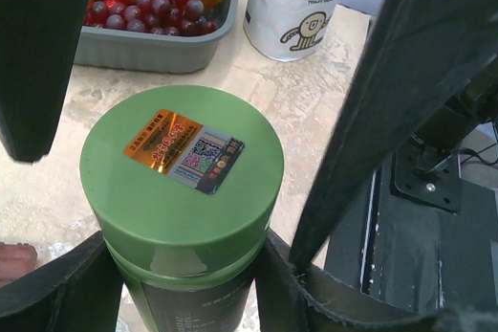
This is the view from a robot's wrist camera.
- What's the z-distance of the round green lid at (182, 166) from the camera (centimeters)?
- 8.9 cm
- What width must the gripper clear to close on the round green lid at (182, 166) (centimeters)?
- 4.6 cm
